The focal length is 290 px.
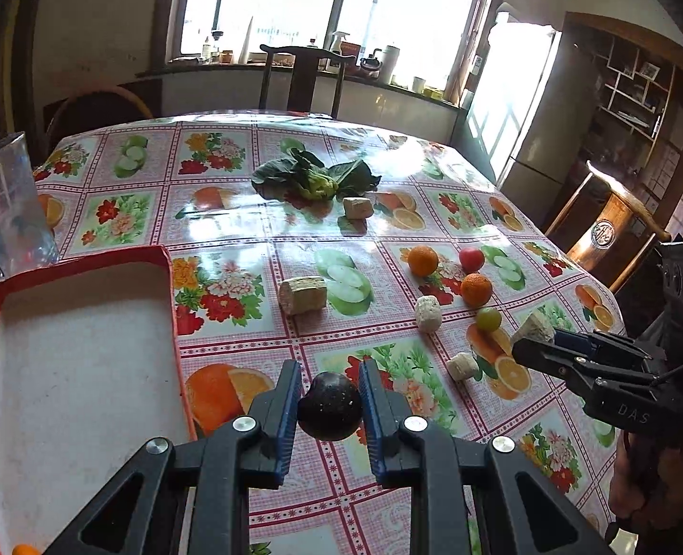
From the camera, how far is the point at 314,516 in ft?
0.426

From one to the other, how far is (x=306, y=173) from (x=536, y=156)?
1.488m

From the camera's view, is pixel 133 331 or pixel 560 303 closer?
pixel 133 331

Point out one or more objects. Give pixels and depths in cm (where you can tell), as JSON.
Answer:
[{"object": "worktop", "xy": [390, 503], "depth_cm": 14.4}, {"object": "dark round fruit", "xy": [330, 413], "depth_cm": 10.4}, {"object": "red tray", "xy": [167, 314]}]

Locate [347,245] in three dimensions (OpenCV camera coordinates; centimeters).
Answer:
(0.6, -3.5, 32.2)

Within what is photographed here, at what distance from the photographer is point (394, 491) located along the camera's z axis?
15.0 centimetres

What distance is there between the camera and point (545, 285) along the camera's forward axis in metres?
0.350

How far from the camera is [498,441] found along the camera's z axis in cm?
6.6

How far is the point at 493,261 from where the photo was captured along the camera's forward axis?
14.86 inches

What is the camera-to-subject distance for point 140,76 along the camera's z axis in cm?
97.3

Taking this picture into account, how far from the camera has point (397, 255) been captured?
0.333m

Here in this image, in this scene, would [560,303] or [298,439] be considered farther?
[560,303]

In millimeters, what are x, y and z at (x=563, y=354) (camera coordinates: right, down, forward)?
(136, 44, 136)

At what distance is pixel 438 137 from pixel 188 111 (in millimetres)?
1500

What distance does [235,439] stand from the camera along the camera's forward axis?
0.222 ft

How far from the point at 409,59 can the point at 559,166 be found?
3.536ft

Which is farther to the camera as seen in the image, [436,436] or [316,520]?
[316,520]

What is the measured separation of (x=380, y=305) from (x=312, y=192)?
0.575 feet
